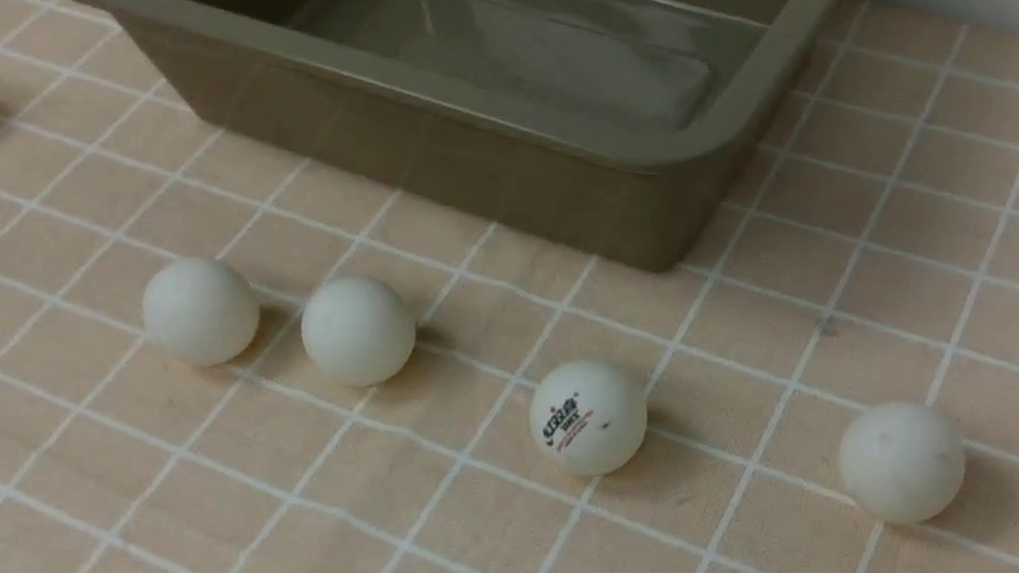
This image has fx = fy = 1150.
- open gripper how much for the table tennis ball at pixel (905, 441)?
(A) 0.038 m
(B) 0.013 m
(C) 0.065 m
(D) 0.023 m
- A
- Please tell me the depth of the table tennis ball at pixel (905, 441) as seen from the camera.
(A) 0.056 m
(B) 0.194 m
(C) 0.361 m
(D) 0.104 m
- C
